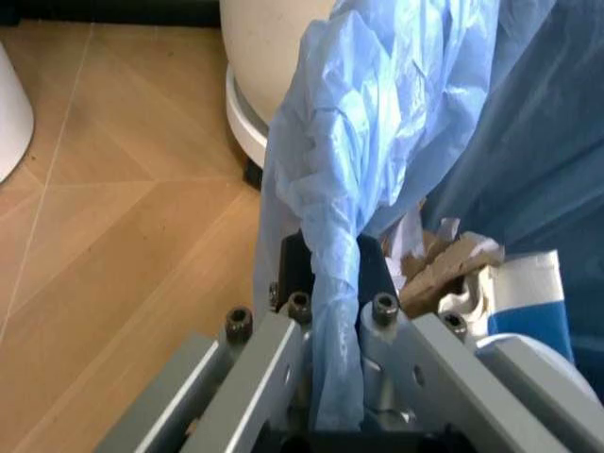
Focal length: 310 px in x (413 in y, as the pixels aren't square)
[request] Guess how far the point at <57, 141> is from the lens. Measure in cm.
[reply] 63.4
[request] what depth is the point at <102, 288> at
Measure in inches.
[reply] 20.2
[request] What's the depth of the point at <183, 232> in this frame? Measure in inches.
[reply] 22.8
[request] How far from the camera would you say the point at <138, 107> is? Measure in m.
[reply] 0.708
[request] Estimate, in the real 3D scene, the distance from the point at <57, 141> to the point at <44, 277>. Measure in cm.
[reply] 24.8
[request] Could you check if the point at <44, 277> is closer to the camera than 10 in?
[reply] no
